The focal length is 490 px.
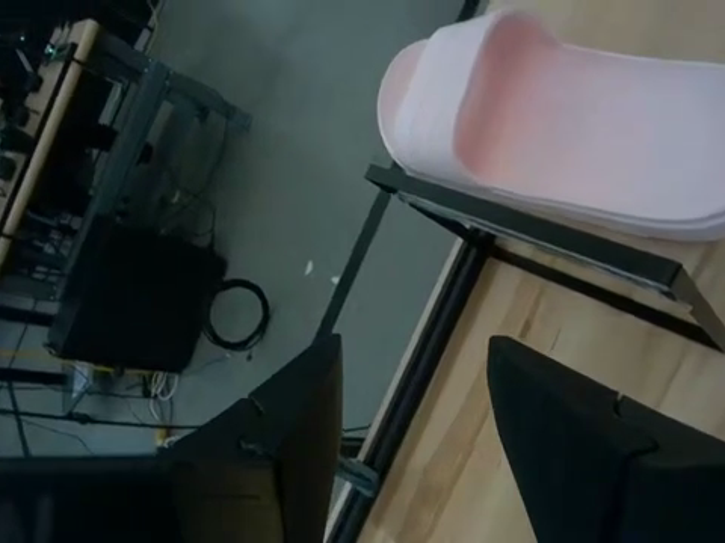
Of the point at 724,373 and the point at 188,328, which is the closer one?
the point at 724,373

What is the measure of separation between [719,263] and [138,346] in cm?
231.3

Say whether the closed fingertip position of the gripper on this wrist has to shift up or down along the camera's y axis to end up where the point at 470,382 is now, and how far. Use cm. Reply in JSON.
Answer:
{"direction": "down", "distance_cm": 8.2}

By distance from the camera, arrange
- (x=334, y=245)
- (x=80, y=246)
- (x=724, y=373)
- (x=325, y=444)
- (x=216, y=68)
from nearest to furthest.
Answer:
(x=325, y=444), (x=724, y=373), (x=334, y=245), (x=80, y=246), (x=216, y=68)

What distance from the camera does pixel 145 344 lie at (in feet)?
7.407

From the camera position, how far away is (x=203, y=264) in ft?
7.711

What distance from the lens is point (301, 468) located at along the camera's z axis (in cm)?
6.9

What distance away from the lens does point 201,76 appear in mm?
3208

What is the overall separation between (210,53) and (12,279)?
186.7cm

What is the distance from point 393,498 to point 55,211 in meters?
2.652

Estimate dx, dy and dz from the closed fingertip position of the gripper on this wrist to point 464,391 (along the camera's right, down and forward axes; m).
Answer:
(0.082, 0.091, 0.339)

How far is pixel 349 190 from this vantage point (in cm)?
196.8

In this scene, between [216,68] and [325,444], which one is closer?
[325,444]

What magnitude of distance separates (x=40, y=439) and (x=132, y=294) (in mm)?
1866

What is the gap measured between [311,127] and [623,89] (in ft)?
7.031

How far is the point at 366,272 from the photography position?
72.81 inches

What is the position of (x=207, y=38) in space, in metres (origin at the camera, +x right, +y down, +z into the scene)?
(-1.050, -1.585, 3.336)

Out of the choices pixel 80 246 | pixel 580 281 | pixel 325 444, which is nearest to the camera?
pixel 325 444

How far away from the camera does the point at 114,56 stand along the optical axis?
2.138 m

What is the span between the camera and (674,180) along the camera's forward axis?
0.677 ft

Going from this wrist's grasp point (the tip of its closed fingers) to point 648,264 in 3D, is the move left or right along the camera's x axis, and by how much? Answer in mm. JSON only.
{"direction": "right", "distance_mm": 100}

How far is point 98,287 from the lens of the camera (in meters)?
2.065

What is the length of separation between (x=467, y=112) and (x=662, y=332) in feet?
0.731

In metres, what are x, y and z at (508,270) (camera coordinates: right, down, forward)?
(0.135, -0.001, 0.451)

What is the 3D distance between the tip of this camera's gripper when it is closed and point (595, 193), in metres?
0.164

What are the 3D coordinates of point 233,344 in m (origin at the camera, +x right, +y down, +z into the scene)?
(-0.568, 0.323, 2.161)

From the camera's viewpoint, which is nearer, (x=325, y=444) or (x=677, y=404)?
(x=325, y=444)
